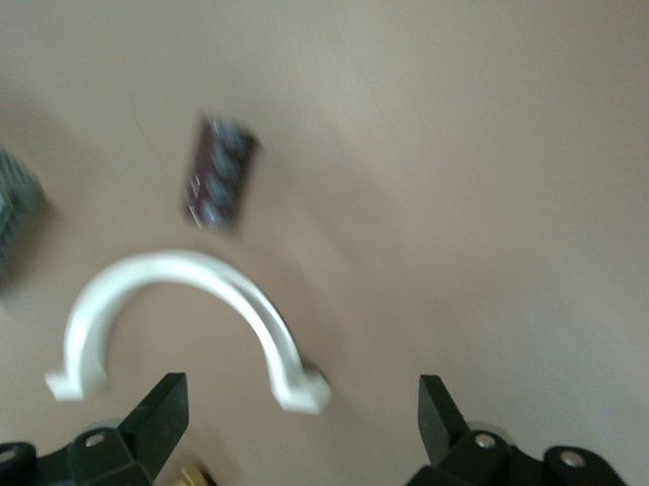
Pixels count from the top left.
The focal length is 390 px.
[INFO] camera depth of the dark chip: 228 mm.
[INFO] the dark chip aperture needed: 34 mm.
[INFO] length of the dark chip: 63 mm.
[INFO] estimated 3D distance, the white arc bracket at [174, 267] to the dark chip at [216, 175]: 73 mm.
